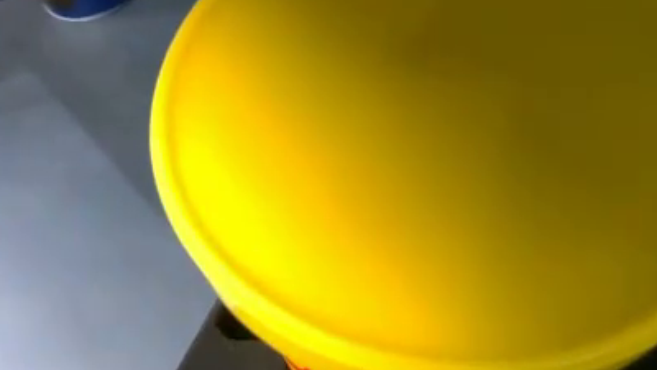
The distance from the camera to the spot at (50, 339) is 278 mm.
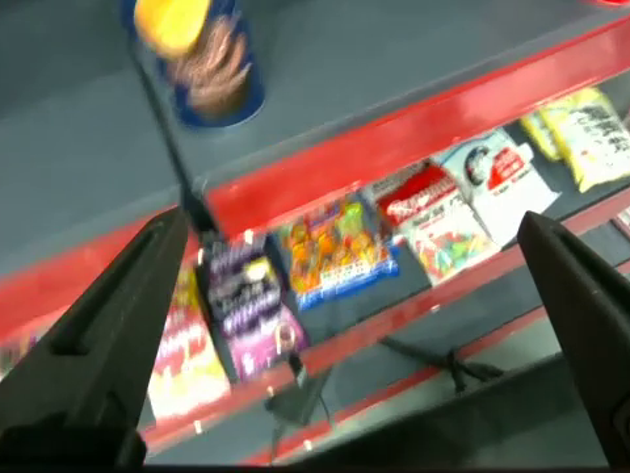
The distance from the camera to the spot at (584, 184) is 705 mm.
